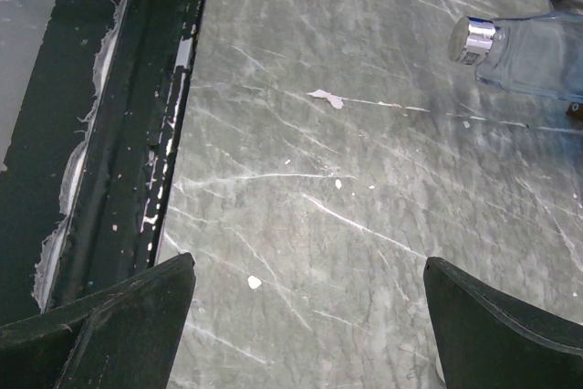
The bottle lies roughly 28.7 cm from the fingertips.
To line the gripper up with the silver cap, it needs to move 11.9 cm to the right.
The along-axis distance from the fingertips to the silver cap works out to 21.6 cm.
